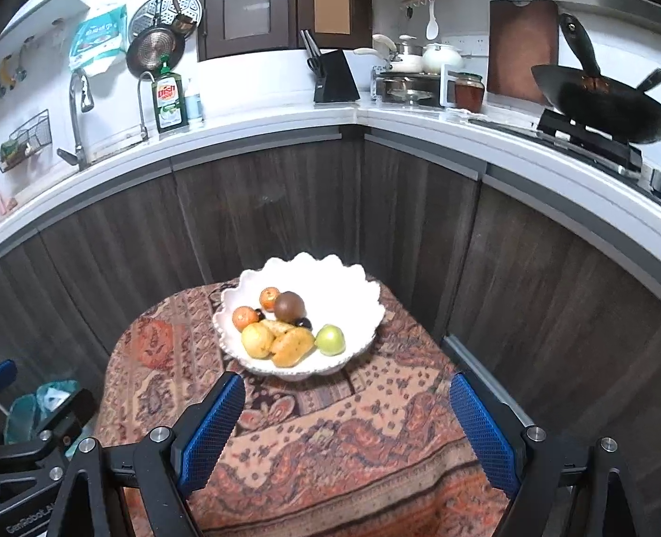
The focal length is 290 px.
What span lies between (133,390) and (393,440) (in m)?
0.438

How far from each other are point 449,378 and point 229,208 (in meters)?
0.572

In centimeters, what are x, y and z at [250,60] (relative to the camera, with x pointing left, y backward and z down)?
(31.7, -88.4, -80.6)

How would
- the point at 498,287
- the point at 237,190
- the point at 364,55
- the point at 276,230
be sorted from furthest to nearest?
the point at 364,55, the point at 276,230, the point at 237,190, the point at 498,287

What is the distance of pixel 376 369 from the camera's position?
0.429 meters

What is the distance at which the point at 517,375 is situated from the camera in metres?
0.380

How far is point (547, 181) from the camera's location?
0.832 feet

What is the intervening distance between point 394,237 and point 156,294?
61.2 cm

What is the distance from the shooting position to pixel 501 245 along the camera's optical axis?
36.9 centimetres

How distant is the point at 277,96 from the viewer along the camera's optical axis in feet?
3.294

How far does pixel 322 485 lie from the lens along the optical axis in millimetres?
284

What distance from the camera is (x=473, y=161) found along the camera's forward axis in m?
0.370

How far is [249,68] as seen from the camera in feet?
2.954

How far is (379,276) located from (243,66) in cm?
94.1

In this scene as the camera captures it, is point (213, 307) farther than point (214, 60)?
No

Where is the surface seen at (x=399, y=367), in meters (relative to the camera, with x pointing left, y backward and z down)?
(-0.107, -0.427, 0.153)

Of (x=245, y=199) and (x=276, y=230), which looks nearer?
(x=245, y=199)

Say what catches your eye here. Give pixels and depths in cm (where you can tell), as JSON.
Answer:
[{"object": "wok", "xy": [606, 106]}, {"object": "white scalloped bowl", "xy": [343, 289], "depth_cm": 54.3}]
